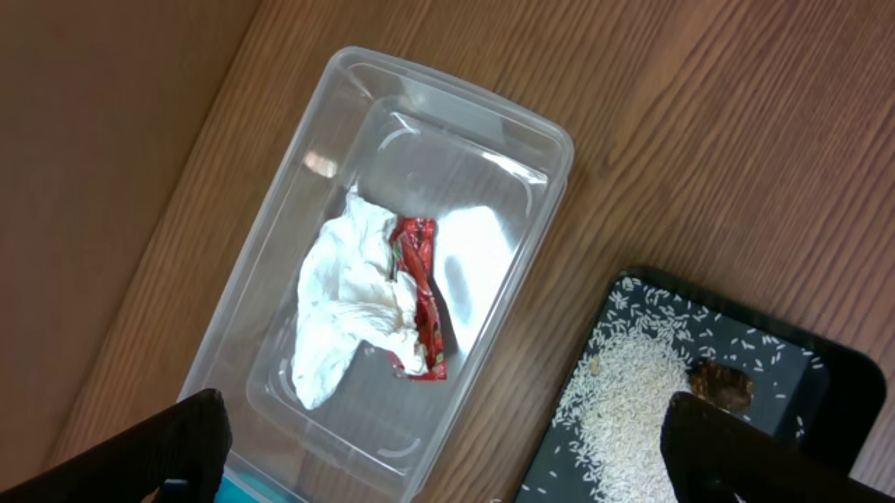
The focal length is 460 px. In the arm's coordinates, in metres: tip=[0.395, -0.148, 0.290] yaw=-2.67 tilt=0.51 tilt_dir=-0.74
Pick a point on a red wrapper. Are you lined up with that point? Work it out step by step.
Red wrapper: pixel (423, 303)
Spot straight below the gripper: (512, 306)
Offset right in the image ≈ -0.071 m
Offset up in the image ≈ 0.004 m
Image right, in the arm's axes = (cos(yaw), sin(yaw)) = (cos(-2.67), sin(-2.67)) = (-0.891, -0.454)
Image up, in the arm's axes = (-sin(yaw), cos(yaw)) = (0.454, -0.891)
Move = offset right × image right + offset up × image up = -0.071 × (-0.891, -0.454) + 0.004 × (0.454, -0.891) = (0.065, 0.029) m
New position = tip + move = (0.395, -0.148) + (0.065, 0.029) = (0.460, -0.119) m
Length of the move = √(0.065² + 0.029²) = 0.071 m
Lined up (within 0.02 m)? 0.071 ≥ 0.02, so no
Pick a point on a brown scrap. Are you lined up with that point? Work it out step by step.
Brown scrap: pixel (720, 384)
Spot straight below the gripper: (512, 306)
Offset right in the image ≈ 0.155 m
Offset up in the image ≈ -0.054 m
Image right, in the arm's axes = (cos(yaw), sin(yaw)) = (cos(-2.67), sin(-2.67)) = (-0.891, -0.454)
Image up, in the arm's axes = (-sin(yaw), cos(yaw)) = (0.454, -0.891)
Move = offset right × image right + offset up × image up = 0.155 × (-0.891, -0.454) + (-0.054) × (0.454, -0.891) = (-0.163, -0.022) m
New position = tip + move = (0.395, -0.148) + (-0.163, -0.022) = (0.232, -0.170) m
Length of the move = √((-0.163)² + (-0.022)²) = 0.164 m
Lined up (within 0.02 m)? 0.164 ≥ 0.02, so no
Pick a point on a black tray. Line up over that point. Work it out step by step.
Black tray: pixel (825, 365)
Spot straight below the gripper: (512, 306)
Offset right in the image ≈ 0.229 m
Offset up in the image ≈ -0.038 m
Image right, in the arm's axes = (cos(yaw), sin(yaw)) = (cos(-2.67), sin(-2.67)) = (-0.891, -0.454)
Image up, in the arm's axes = (-sin(yaw), cos(yaw)) = (0.454, -0.891)
Move = offset right × image right + offset up × image up = 0.229 × (-0.891, -0.454) + (-0.038) × (0.454, -0.891) = (-0.221, -0.070) m
New position = tip + move = (0.395, -0.148) + (-0.221, -0.070) = (0.174, -0.218) m
Length of the move = √((-0.221)² + (-0.070)²) = 0.232 m
Already lined up (within 0.02 m)? 0.232 ≥ 0.02, so no
